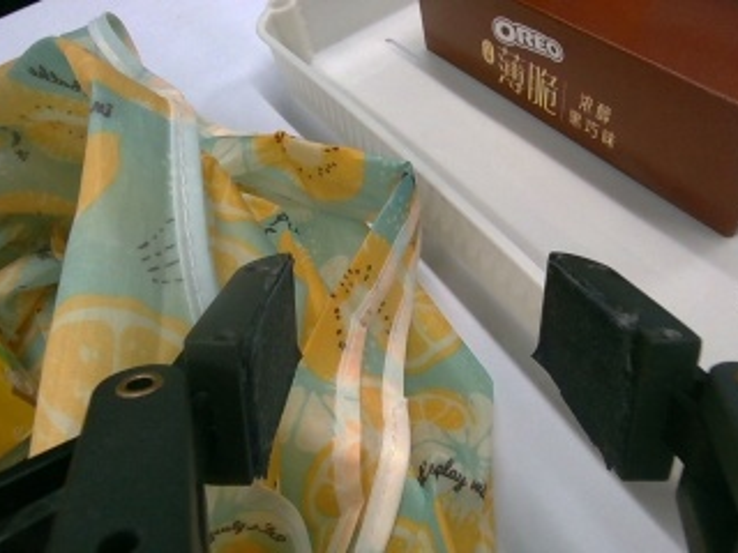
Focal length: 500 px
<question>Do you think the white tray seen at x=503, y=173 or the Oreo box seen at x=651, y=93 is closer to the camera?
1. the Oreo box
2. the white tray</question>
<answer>1. the Oreo box</answer>
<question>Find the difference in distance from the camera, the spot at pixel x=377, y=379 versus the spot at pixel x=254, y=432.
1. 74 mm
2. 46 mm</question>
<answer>1. 74 mm</answer>
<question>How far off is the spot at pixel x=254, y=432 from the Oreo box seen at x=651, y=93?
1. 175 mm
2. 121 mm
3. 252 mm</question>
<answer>1. 175 mm</answer>
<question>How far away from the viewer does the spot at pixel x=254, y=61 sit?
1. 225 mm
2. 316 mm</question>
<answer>2. 316 mm</answer>
